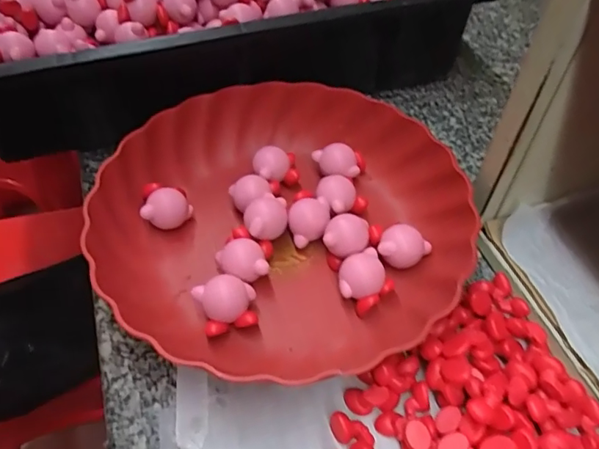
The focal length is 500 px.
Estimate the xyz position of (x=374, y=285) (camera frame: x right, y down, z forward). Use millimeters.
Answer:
(47, 38, 311)

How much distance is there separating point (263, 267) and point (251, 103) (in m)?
0.154

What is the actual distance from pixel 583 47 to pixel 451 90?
0.241 metres

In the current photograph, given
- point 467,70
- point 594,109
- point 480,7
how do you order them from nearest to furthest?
point 594,109 < point 467,70 < point 480,7

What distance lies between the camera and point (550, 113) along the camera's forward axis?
0.906ft

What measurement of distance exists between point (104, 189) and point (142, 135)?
50 mm

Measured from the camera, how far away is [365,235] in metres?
0.328

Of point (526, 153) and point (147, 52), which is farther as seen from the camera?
point (147, 52)

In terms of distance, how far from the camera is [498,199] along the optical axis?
328 millimetres

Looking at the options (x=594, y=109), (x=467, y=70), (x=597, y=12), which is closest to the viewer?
(x=597, y=12)

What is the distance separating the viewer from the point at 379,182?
39.7cm

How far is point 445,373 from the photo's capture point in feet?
0.878

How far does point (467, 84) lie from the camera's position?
1.603 ft

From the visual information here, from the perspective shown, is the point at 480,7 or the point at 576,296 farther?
the point at 480,7

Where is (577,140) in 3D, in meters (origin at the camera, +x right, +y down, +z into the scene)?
(0.167, -0.051, 0.300)

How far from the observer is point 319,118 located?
0.408 meters

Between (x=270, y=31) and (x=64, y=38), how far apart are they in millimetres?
197

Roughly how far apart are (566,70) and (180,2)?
0.313m

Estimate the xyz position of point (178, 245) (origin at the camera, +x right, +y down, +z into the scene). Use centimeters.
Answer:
(-8.6, 1.5, 35.6)

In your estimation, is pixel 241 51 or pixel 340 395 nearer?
pixel 340 395

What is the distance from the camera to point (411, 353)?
288 mm

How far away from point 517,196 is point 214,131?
0.228 metres

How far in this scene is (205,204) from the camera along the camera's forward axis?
388mm
